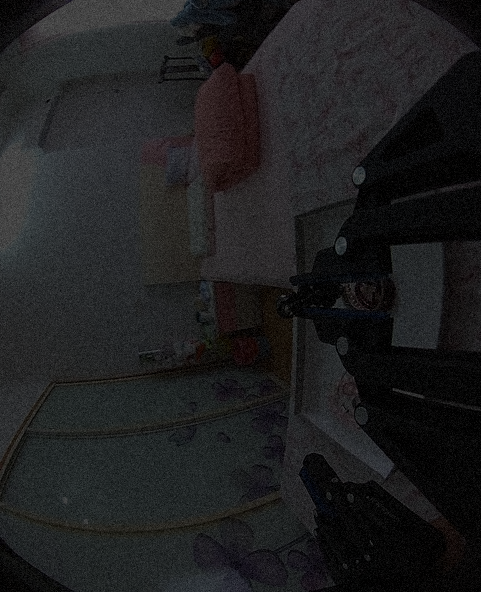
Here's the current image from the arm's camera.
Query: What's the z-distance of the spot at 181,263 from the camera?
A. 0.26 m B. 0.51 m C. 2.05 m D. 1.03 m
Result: C. 2.05 m
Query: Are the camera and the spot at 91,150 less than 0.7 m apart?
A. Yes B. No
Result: B. No
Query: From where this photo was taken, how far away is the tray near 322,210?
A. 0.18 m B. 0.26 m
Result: B. 0.26 m
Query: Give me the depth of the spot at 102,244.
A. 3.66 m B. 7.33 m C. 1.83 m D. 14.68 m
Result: C. 1.83 m
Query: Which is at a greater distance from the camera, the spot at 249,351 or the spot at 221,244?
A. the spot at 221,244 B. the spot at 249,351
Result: B. the spot at 249,351
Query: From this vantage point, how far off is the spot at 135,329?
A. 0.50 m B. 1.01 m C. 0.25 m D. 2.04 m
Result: D. 2.04 m
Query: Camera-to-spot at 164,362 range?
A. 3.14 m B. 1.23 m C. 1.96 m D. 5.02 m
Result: C. 1.96 m
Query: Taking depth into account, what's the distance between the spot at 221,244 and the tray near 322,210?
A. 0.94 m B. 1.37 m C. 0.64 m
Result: B. 1.37 m
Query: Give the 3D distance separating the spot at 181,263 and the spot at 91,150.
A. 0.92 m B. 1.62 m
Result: B. 1.62 m
